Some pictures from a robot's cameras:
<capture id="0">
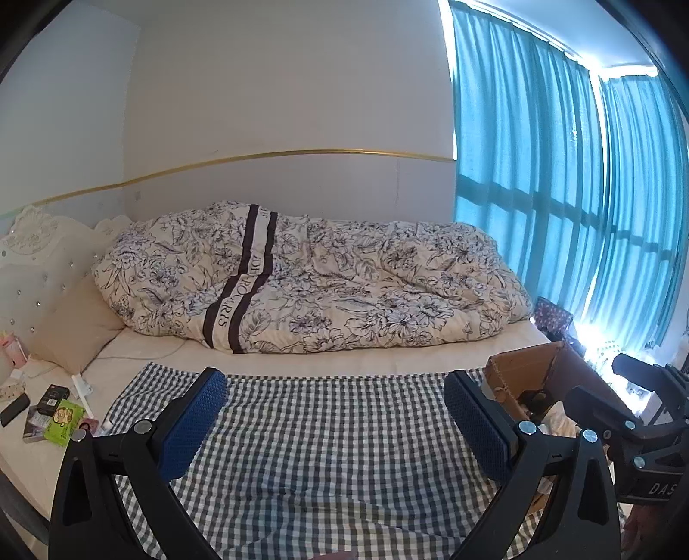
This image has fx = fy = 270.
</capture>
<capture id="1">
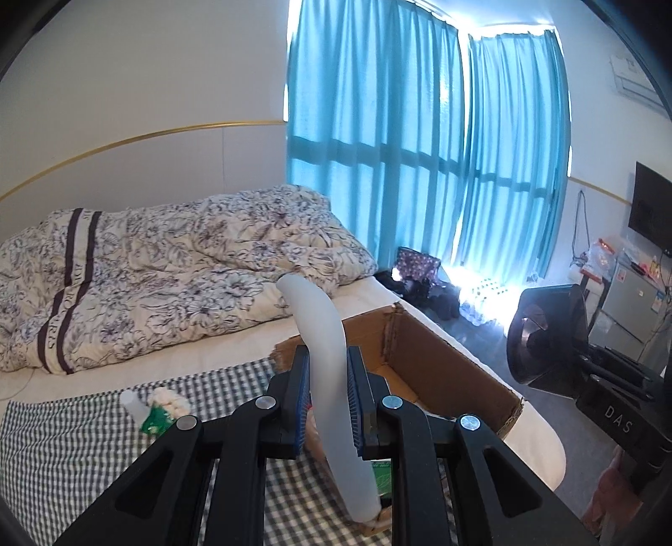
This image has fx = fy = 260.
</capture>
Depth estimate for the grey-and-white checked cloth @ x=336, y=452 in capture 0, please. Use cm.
The camera is 42.1cm from the grey-and-white checked cloth @ x=336, y=452 in capture 0.
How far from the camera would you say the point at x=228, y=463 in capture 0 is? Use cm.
About 38.4cm.
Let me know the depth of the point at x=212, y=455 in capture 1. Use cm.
6.3cm or so.
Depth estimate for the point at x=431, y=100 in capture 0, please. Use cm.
Somewhere near 108.3cm.
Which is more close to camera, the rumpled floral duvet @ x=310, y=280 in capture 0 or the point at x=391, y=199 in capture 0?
The rumpled floral duvet @ x=310, y=280 in capture 0, by the look of it.
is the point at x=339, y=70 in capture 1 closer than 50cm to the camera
No
